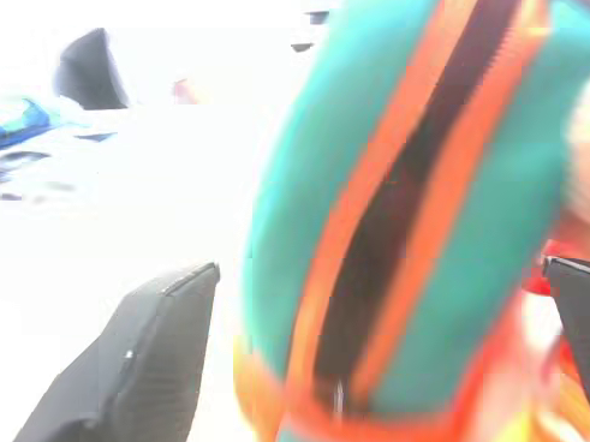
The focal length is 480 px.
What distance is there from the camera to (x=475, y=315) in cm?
10.3

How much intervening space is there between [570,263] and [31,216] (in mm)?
572

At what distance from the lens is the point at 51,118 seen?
65.4cm

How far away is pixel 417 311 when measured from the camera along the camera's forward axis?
106 millimetres

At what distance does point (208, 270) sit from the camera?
109mm

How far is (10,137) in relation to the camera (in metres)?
0.601

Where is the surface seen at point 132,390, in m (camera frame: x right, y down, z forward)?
(-0.022, 0.023, 0.065)

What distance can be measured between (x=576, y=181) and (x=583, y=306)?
0.084ft

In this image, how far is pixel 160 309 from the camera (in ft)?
0.245

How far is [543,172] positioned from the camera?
0.096 m

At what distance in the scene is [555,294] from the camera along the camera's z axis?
0.103m

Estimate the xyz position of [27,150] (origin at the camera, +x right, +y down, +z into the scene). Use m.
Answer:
(-0.346, -0.091, 0.639)

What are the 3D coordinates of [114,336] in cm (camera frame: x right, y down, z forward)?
(-2.7, 1.7, 7.1)

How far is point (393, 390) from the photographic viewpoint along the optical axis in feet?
0.383
